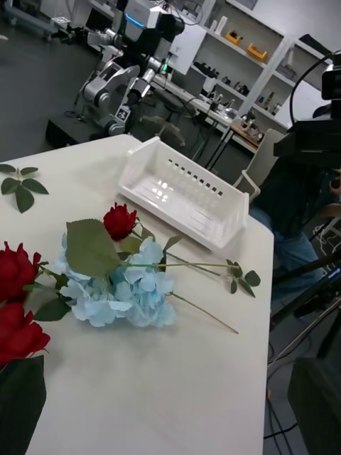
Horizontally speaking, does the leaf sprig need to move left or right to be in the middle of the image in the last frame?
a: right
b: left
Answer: a
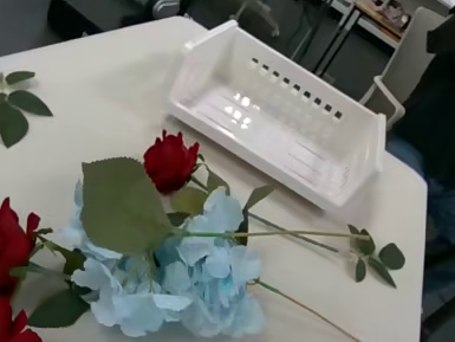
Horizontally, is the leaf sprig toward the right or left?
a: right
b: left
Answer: b
